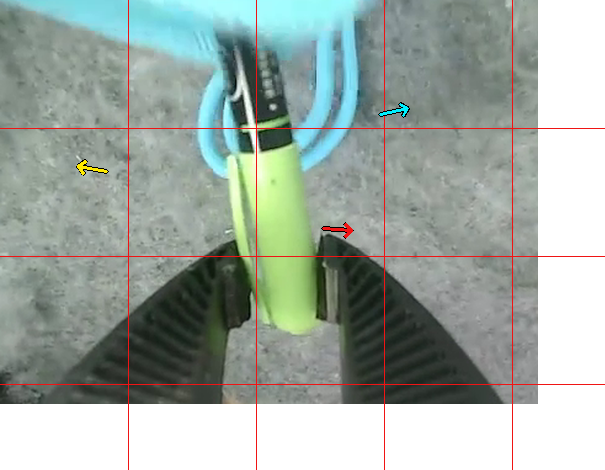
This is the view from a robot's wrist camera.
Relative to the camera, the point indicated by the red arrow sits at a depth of 22 cm.
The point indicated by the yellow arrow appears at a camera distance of 22 cm.
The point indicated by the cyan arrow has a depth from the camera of 20 cm.
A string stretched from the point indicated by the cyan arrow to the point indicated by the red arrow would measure 5 cm.
